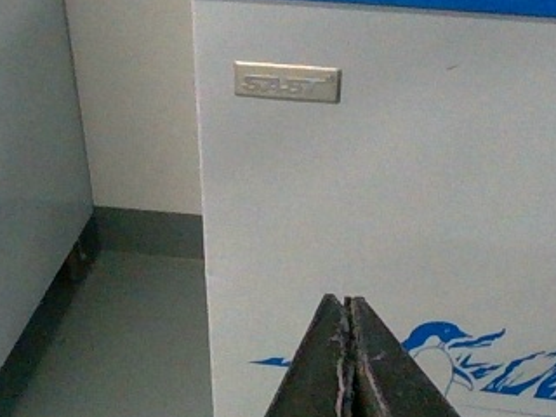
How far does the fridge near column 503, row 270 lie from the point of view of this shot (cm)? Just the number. 50.2
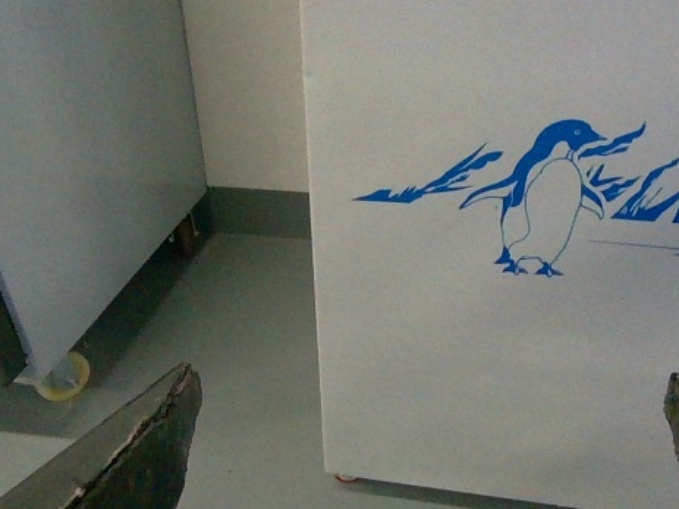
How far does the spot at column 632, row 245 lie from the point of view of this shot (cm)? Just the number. 42.2
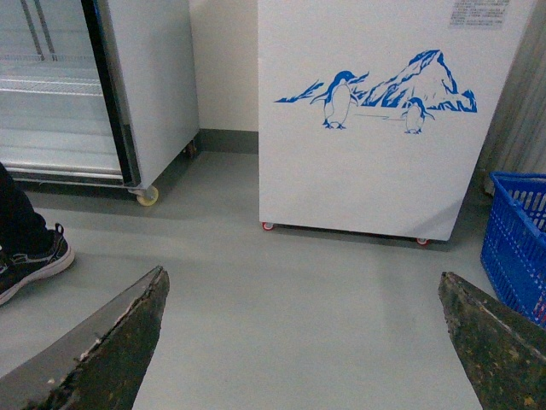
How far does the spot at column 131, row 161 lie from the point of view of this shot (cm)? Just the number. 93.7
